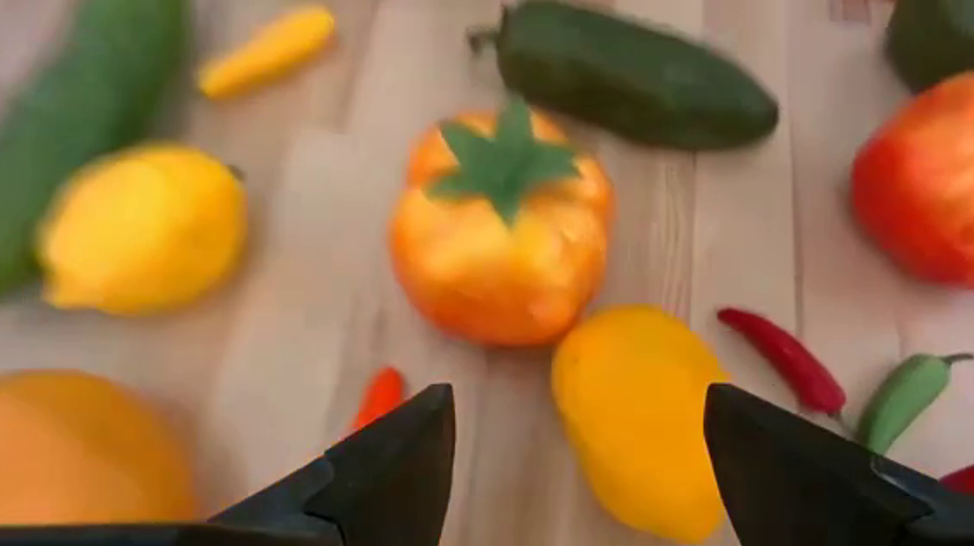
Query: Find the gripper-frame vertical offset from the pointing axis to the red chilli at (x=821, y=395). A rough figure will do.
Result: 4cm down
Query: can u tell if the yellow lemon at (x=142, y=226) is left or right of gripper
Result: Left
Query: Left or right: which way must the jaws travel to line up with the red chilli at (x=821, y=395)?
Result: Right
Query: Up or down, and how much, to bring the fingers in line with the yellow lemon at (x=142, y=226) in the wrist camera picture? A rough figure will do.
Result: 2cm up
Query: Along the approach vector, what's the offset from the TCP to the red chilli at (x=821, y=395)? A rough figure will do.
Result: 9cm
